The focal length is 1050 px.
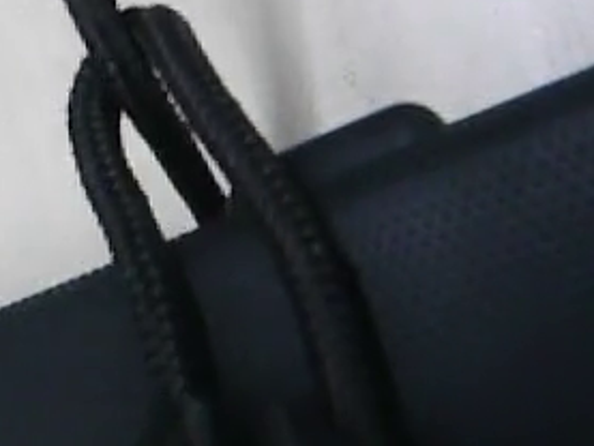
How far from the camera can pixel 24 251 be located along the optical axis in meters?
0.22

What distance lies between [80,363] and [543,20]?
0.09 m

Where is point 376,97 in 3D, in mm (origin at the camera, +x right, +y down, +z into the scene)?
(14, -22, 185)

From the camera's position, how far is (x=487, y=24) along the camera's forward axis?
0.582 ft

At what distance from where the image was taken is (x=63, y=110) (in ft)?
0.70

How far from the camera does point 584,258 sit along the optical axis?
0.11 metres

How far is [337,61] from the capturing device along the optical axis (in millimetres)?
189

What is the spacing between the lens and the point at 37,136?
0.22 metres

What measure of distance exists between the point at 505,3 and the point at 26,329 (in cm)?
9.4

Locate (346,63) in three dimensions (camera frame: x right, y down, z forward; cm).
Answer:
(0.9, -2.8, 18.8)

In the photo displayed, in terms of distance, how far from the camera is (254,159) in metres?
0.13

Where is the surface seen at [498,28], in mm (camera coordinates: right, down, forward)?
(33, -32, 177)

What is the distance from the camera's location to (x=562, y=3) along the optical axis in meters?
0.17

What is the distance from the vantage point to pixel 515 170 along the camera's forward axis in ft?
0.38

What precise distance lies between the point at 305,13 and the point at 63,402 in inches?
3.50
